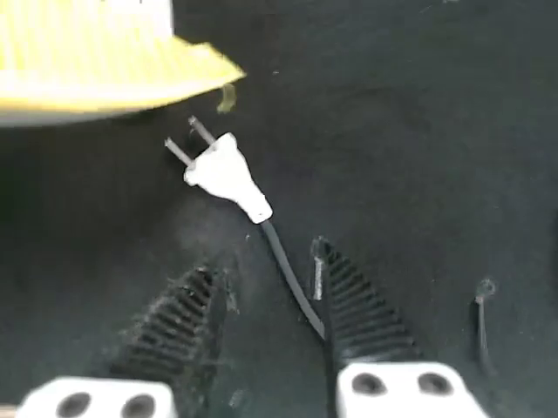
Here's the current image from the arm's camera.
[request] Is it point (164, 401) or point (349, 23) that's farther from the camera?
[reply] point (349, 23)
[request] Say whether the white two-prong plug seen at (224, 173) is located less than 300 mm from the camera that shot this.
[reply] Yes.
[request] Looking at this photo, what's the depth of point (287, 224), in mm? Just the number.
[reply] 178
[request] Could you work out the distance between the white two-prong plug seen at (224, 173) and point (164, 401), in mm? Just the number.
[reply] 107
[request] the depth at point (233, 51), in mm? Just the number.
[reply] 160
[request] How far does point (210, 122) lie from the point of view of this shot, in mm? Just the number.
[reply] 164
